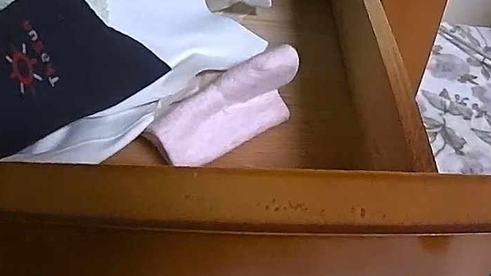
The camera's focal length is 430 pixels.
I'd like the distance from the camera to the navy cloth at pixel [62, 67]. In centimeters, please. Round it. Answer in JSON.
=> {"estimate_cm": 21}
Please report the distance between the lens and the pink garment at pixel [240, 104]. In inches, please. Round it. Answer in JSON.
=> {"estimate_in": 9}
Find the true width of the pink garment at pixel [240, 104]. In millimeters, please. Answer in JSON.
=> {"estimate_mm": 36}
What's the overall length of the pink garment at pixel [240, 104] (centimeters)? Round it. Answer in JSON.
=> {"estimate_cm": 8}
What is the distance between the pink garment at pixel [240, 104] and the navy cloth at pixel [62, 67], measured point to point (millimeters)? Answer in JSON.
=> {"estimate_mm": 101}
